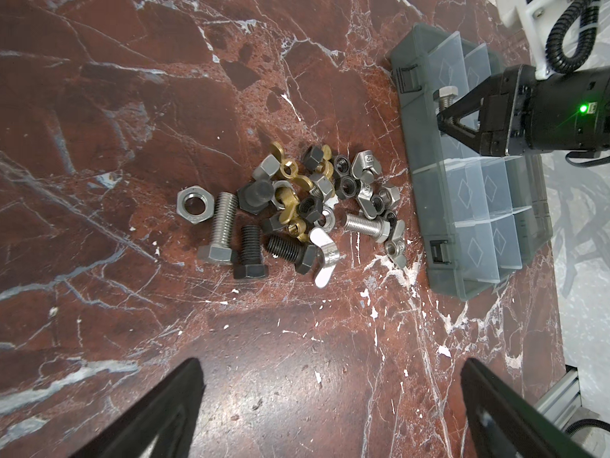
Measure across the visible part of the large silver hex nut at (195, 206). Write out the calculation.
Physical size ≈ 2.6 cm
Edge pixels: (195, 185), (195, 223)
Apparent size = 223 - 185 = 38 px
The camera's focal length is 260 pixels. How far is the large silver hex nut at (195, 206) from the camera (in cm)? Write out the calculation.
Distance from the camera = focal length × physical size / apparent size = 260 × 2.6 / 38 = 17.8 cm
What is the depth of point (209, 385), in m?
0.189
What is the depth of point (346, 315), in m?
0.259
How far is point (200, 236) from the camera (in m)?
0.194
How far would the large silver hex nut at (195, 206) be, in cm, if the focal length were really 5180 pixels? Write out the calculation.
Distance from the camera = focal length × physical size / apparent size = 5180 × 2.6 / 38 = 354.4 cm
